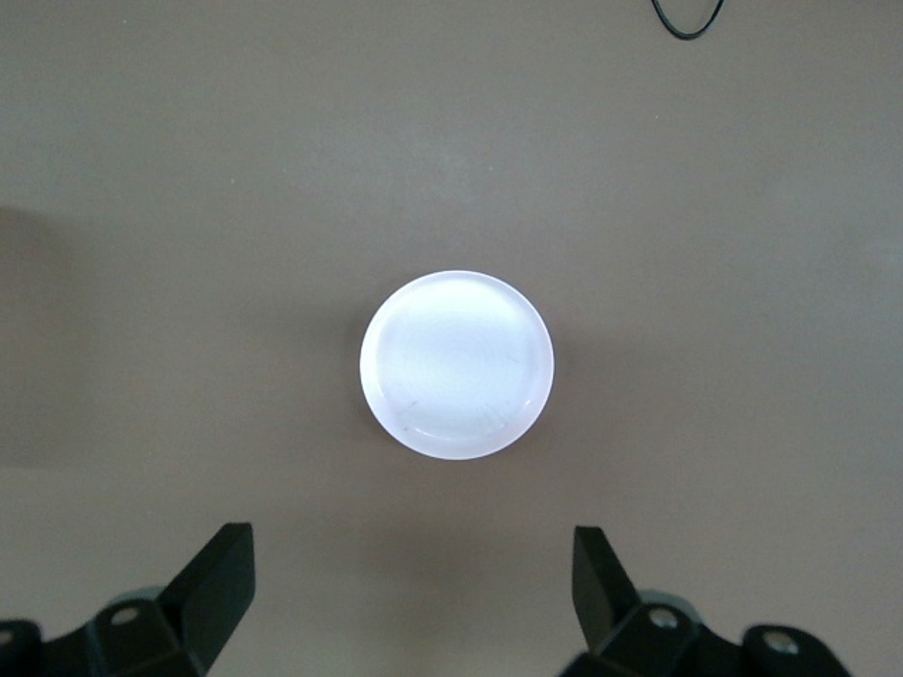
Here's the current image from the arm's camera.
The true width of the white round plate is 18.4 centimetres.
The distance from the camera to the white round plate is 52.9 centimetres.
